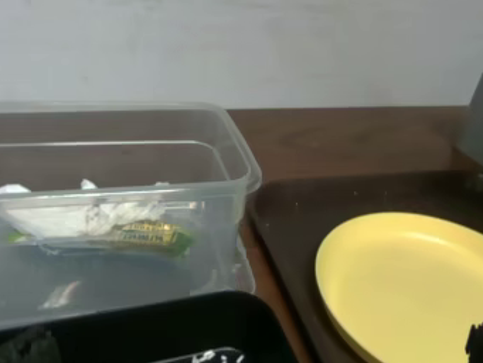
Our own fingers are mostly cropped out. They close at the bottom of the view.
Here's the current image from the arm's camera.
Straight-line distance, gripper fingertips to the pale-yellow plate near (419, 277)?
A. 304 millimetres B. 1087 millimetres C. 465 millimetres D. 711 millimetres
A. 304 millimetres
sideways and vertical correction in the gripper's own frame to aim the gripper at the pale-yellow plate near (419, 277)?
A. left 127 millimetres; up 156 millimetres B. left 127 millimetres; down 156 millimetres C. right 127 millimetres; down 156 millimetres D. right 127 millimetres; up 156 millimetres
C. right 127 millimetres; down 156 millimetres
